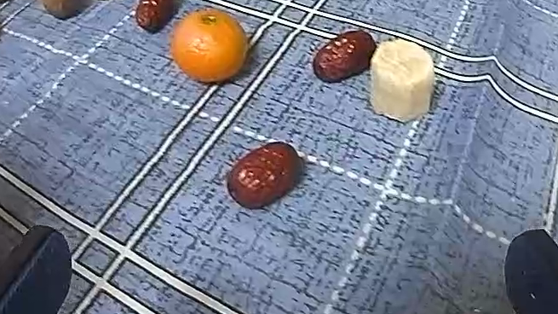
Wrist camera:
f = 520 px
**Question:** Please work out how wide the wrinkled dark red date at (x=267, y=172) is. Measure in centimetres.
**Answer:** 1.9 centimetres

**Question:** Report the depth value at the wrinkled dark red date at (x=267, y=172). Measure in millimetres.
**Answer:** 182 millimetres

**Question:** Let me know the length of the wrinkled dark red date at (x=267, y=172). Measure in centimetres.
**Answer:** 2.8 centimetres

